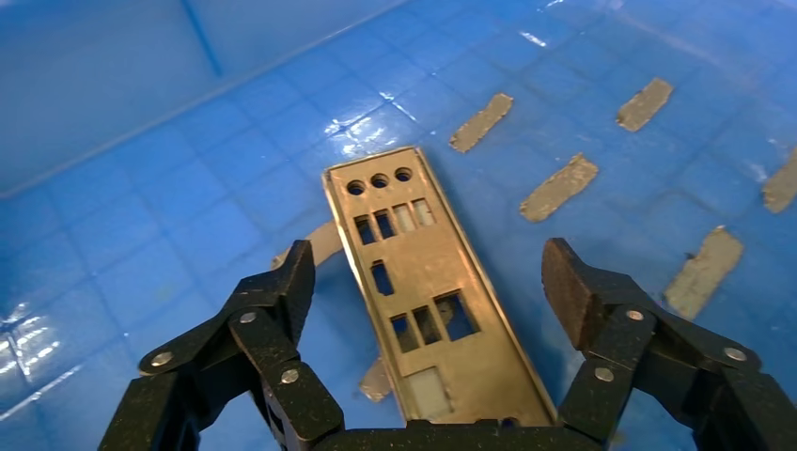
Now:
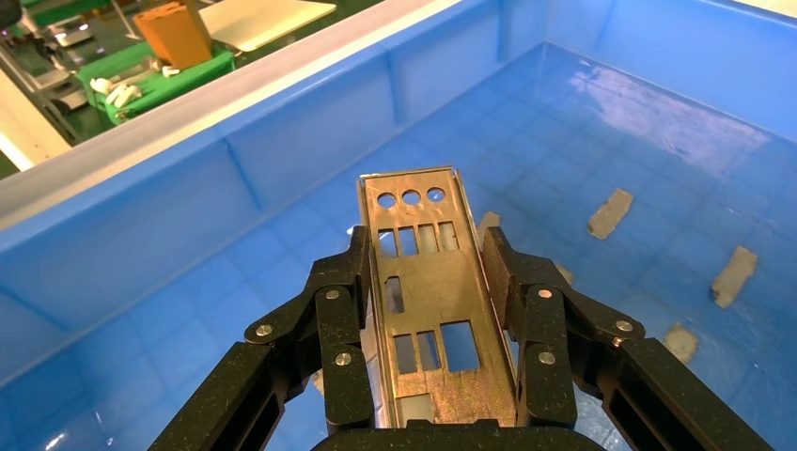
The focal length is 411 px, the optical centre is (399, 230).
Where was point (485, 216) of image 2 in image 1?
[492, 100]
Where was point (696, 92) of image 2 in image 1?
out of view
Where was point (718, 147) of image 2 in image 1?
[779, 38]
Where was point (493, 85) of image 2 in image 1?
out of view
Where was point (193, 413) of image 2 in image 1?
on the gripper
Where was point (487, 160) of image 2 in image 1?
[500, 39]
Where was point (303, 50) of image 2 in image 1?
out of view
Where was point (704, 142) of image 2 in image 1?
[762, 33]
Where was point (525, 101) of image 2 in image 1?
out of view
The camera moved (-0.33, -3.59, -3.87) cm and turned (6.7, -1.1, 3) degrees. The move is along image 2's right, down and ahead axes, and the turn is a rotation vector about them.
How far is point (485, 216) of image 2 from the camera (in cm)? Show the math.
Same point in image 1: (492, 100)
Lens distortion: small
Without the rotation = (492, 100) rotated by (-6.7, 1.1, -3) degrees = (492, 146)
Shift in y = 146 - 216 = -70 px
Pixels from centre = 146 - 230 = -84 px
Depth = (focal length * move down - pixels from centre * move ahead) / shift = (411 * (-3.59) - (-84) * (-3.87)) / (-70) = (-1475.49 - 325.08) / (-70) = -1800.57 / (-70) = 25.7 cm
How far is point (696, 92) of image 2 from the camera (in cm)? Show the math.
Same point in image 1: out of view, so can't triangulate
Estimated depth: about 30.7 cm
